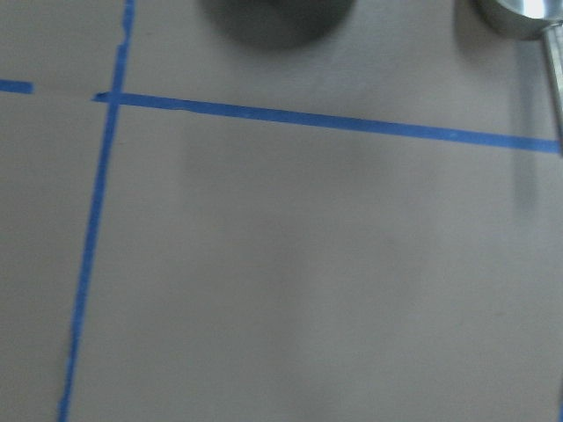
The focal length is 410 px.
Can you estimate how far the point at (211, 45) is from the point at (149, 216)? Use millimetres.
154
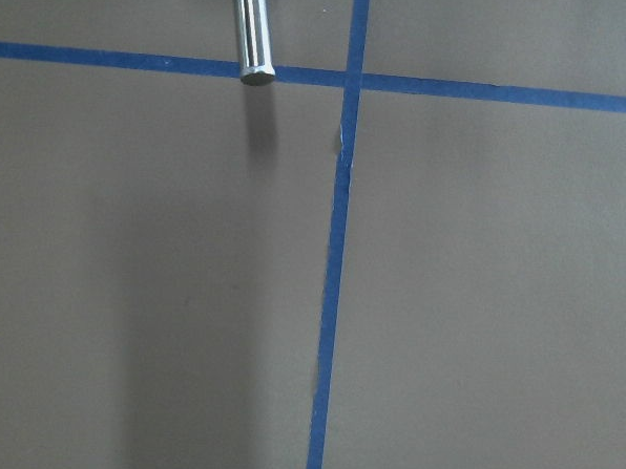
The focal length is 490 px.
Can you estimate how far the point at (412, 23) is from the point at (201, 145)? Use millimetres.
154
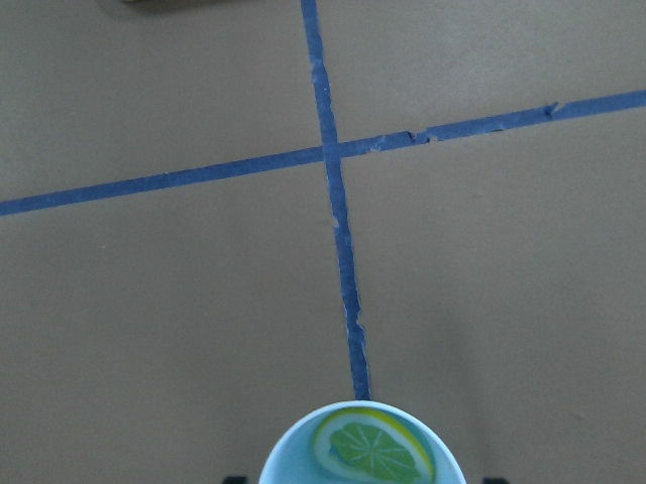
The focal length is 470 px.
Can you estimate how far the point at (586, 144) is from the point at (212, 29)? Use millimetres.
245
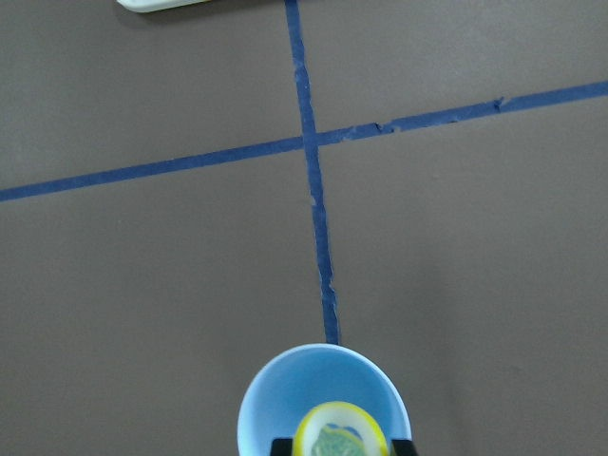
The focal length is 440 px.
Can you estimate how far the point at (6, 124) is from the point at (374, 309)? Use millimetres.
336
